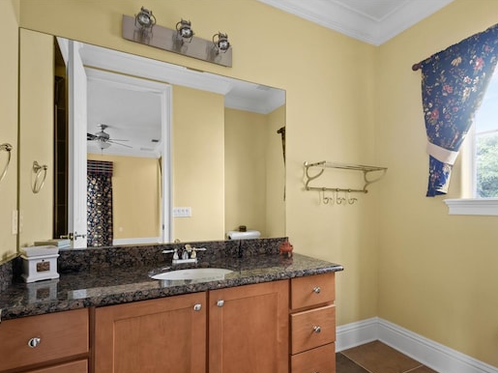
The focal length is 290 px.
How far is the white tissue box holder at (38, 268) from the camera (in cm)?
131.1
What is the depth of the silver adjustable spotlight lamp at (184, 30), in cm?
177.2
